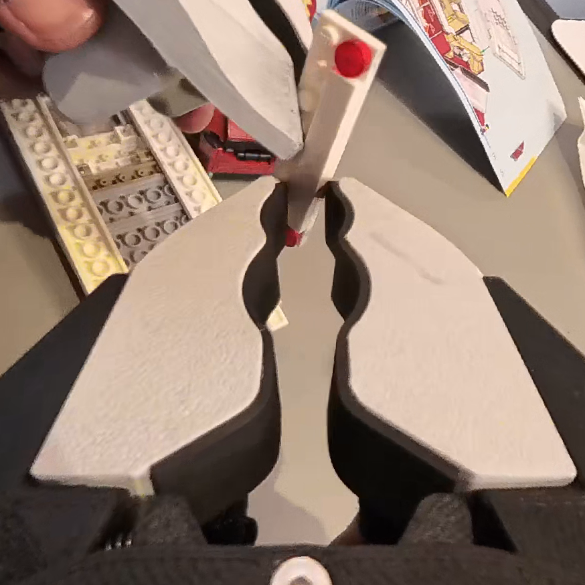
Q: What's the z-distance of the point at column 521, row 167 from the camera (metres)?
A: 0.328 metres
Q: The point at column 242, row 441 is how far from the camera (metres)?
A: 0.074 metres
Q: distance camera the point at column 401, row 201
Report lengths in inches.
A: 11.1 inches
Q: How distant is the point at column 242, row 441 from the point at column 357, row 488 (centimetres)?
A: 1.9 centimetres
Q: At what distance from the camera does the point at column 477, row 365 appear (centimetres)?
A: 7.9 centimetres
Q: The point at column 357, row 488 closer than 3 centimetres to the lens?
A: no
